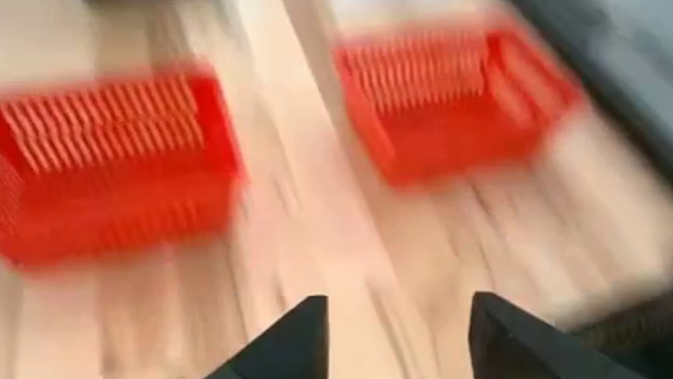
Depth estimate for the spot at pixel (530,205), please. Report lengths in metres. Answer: 0.383 m
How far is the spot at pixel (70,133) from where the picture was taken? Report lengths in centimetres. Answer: 37.0 cm
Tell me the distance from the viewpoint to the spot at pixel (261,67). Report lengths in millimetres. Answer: 476 mm
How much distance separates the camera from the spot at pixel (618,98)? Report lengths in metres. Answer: 0.445 m
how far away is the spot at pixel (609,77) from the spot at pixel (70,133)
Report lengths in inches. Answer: 16.8 in
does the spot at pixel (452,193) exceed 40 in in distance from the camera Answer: No
